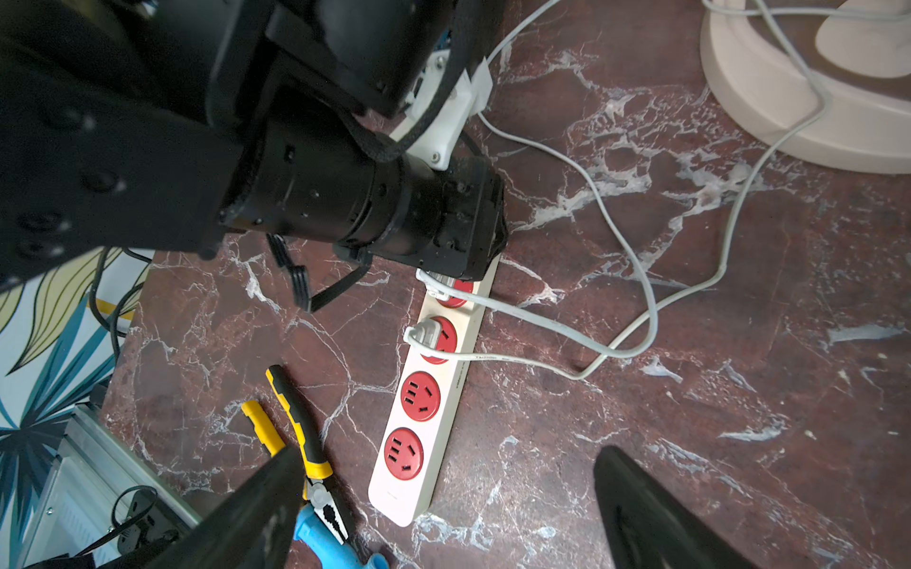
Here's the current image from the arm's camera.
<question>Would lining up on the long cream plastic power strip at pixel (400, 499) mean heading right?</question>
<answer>no</answer>
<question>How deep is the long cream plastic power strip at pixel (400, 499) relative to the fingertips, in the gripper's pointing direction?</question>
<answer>Projected onto the approach axis, the distance from the fingertips to the long cream plastic power strip at pixel (400, 499) comes to 97 mm.</answer>
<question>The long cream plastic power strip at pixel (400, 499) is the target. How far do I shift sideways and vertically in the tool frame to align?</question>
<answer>Aligning the claw with the long cream plastic power strip at pixel (400, 499) in the gripper's frame takes 41 mm to the left and 178 mm down.</answer>
